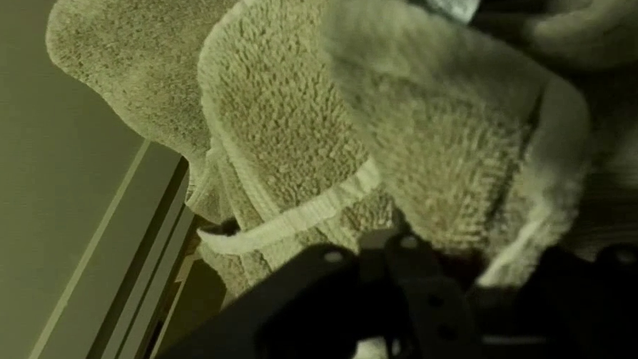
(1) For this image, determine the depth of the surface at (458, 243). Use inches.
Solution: 5.1
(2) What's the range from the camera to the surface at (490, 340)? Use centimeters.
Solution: 9.8
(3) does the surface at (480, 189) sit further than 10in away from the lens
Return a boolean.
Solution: false
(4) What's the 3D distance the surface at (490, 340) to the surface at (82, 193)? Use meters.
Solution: 1.498
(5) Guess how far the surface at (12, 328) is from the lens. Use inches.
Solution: 49.8
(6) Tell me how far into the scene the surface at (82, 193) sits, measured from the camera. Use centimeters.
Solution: 144.0
